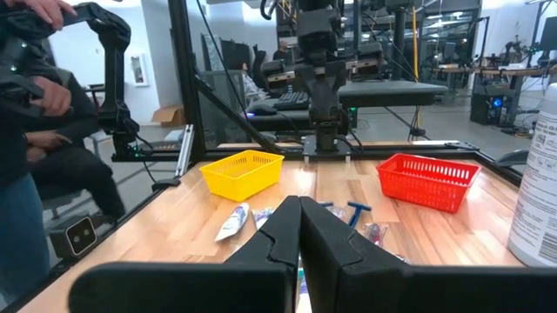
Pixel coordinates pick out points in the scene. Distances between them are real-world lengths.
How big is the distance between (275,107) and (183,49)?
20.68 inches

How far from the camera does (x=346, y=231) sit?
2.94 inches

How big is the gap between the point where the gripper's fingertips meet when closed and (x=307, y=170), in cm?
58.7

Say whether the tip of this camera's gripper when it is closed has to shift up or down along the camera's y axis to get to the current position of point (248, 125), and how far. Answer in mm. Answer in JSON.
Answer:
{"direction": "up", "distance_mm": 108}

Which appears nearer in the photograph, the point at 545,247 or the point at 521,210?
the point at 545,247

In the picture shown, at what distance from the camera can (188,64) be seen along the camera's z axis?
2.372ft

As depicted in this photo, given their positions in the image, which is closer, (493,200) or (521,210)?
(521,210)

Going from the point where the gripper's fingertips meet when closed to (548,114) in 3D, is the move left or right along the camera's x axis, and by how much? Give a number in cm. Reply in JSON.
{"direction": "right", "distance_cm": 28.6}

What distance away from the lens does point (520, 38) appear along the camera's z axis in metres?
3.743

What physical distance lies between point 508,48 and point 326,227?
5073 mm

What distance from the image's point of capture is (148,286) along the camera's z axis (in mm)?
35

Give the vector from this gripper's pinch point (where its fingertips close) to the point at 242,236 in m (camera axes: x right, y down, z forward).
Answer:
(-0.064, 0.100, 0.323)

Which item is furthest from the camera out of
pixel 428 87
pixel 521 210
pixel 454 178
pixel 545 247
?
pixel 428 87

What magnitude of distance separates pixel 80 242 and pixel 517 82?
16.822 feet

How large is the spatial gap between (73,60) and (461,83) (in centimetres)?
593.5

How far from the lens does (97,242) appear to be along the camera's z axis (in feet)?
1.409

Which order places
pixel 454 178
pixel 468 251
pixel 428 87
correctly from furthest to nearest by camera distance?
pixel 428 87, pixel 454 178, pixel 468 251

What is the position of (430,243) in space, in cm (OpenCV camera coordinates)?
(21.5, 11.9, 39.2)

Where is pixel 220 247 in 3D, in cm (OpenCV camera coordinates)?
(-8.3, 13.0, 41.2)

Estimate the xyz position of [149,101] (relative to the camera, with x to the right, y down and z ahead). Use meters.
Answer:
(-2.406, -1.085, 5.283)

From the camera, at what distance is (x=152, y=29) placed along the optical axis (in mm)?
4818

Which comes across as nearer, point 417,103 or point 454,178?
point 454,178

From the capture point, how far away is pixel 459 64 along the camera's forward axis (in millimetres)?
4020

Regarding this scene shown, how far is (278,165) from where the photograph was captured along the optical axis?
1.990ft

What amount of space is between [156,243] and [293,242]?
42.1cm

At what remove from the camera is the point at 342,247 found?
0.066 metres

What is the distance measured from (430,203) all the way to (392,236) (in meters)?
0.123
